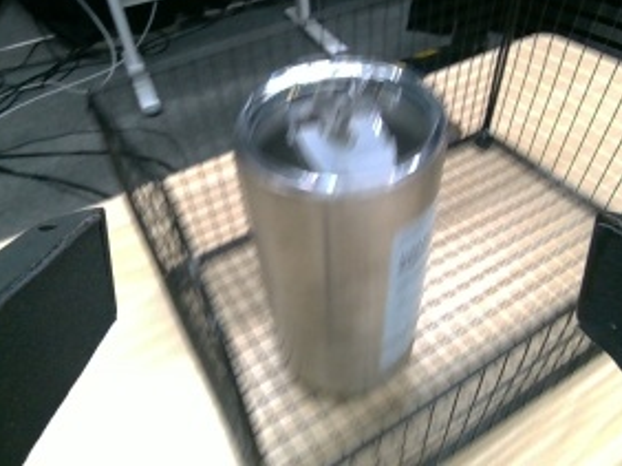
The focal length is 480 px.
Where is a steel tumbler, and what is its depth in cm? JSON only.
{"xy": [342, 224], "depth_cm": 17.6}
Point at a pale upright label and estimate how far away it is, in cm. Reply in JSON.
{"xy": [406, 286], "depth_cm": 21.9}
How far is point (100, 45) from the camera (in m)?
1.99
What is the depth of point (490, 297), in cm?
32.7
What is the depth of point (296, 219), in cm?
17.9
